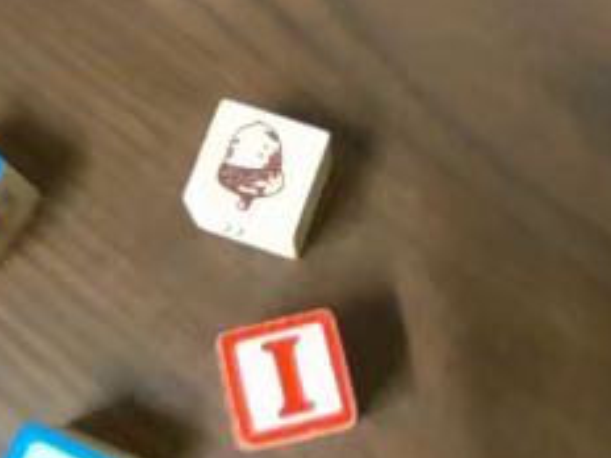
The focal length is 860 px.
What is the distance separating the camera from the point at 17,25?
0.269 m

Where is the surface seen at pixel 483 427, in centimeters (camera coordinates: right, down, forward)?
(4.9, 5.5, 23.4)

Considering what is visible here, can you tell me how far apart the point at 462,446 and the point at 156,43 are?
0.150 m

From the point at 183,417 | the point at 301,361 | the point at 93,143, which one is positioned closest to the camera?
the point at 301,361

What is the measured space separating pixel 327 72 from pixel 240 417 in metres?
0.111

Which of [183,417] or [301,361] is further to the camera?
[183,417]

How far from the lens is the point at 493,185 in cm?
25.1

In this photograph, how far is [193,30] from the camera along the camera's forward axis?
266 mm

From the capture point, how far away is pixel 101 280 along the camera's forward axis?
0.247 m

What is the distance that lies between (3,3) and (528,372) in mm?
194

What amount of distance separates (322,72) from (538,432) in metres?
0.122

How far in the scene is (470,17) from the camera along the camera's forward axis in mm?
265

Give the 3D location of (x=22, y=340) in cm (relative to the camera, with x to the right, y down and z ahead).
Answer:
(-8.1, 3.2, 24.3)

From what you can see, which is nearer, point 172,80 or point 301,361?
point 301,361

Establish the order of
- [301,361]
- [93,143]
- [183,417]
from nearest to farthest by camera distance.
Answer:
[301,361] → [183,417] → [93,143]

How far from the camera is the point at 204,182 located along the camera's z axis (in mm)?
222

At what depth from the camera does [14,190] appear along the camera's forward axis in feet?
0.783

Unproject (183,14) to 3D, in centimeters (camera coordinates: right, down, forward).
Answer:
(-3.8, -6.6, 26.8)

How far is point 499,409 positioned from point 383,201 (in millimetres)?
68

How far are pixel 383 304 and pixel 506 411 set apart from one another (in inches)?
1.79

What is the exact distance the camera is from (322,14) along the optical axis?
267 mm

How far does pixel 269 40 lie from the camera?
0.265 metres

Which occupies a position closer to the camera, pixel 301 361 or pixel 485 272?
pixel 301 361
